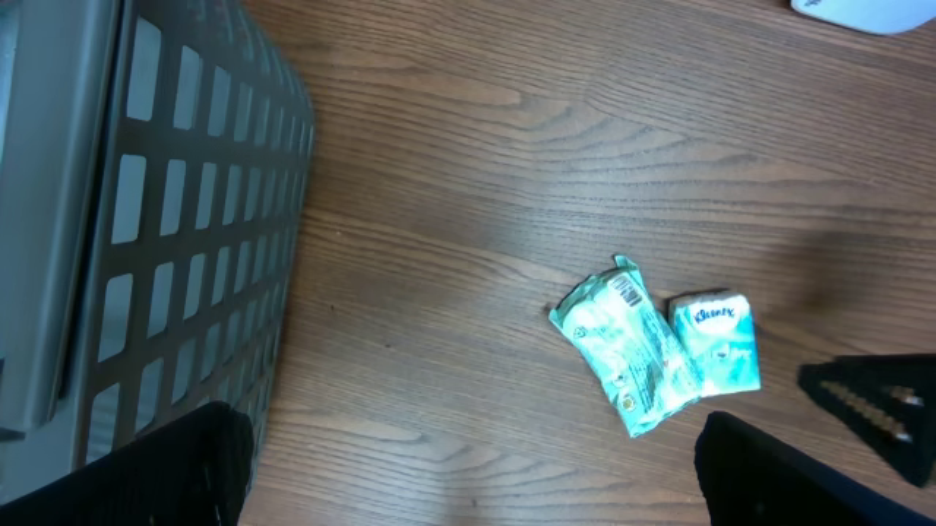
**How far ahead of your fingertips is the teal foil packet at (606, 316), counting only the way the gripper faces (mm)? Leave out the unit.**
233

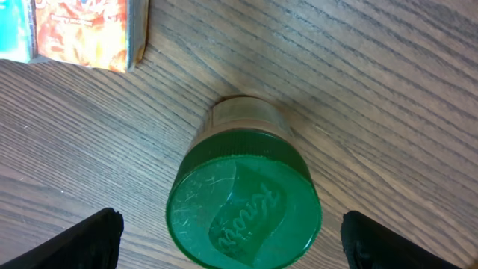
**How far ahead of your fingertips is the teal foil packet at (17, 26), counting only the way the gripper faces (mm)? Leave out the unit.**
63

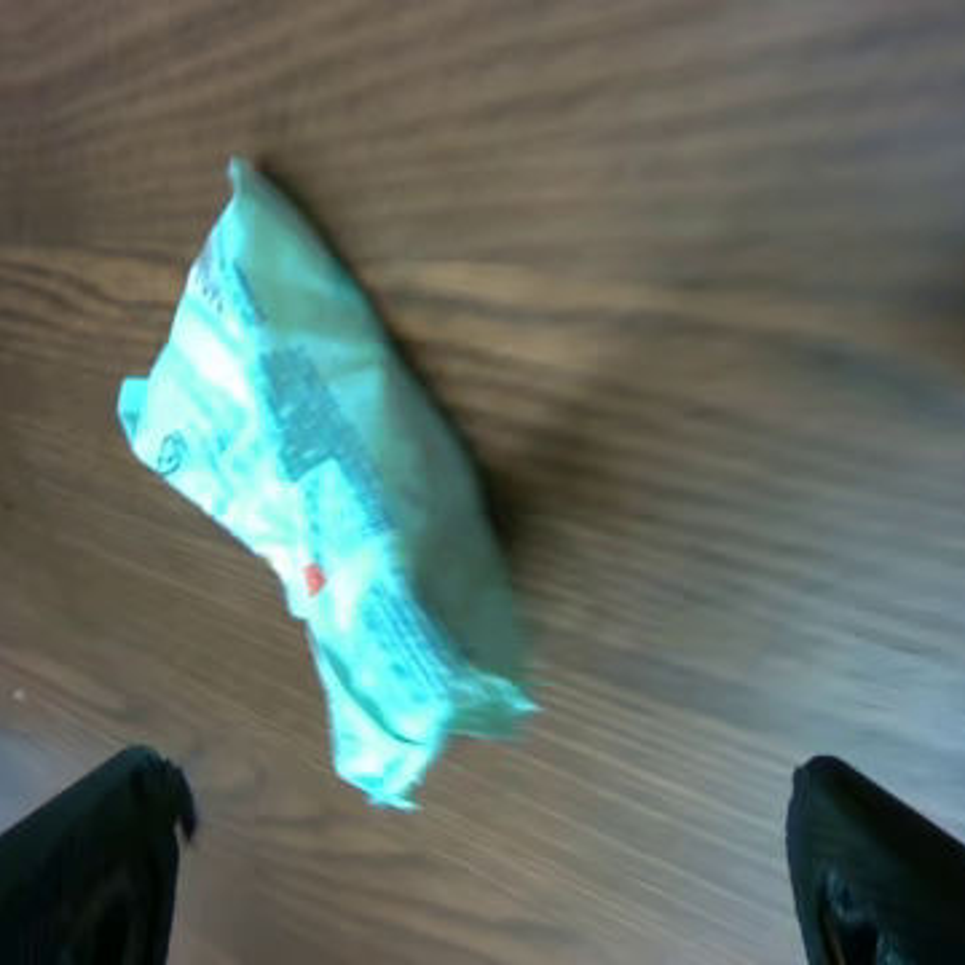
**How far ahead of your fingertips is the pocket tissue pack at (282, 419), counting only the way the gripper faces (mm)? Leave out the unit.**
75

